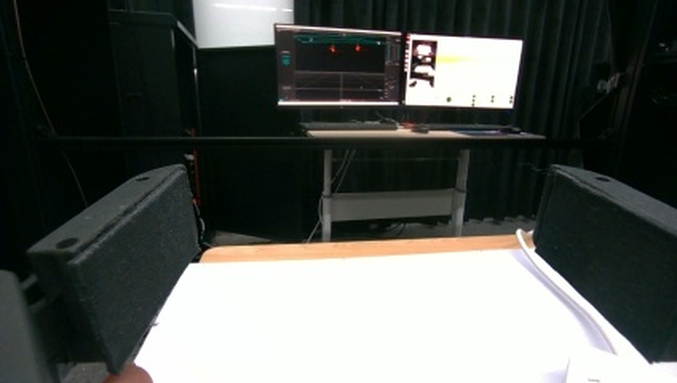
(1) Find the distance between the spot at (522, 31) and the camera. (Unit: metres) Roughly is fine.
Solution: approximately 2.29 metres
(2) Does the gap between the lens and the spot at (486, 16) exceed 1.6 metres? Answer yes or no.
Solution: yes
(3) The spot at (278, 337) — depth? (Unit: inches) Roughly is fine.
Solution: approximately 12 inches
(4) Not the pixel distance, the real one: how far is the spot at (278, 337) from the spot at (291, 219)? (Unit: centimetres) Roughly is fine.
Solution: approximately 183 centimetres
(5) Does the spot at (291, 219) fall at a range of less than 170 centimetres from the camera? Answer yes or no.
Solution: no
